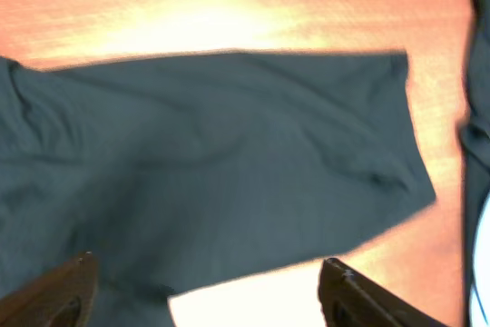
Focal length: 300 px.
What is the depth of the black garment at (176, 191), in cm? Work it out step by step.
Real span ≈ 30.3 cm
Endpoints: (176, 294), (177, 58)
Span in the image = √((177 − 176)² + (294 − 58)²) = 236 px
Depth = focal length × real span / span in the image = 300 × 30.3 / 236 = 38.5 cm
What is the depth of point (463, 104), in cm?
43.1
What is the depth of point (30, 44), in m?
0.352
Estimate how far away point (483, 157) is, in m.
0.410
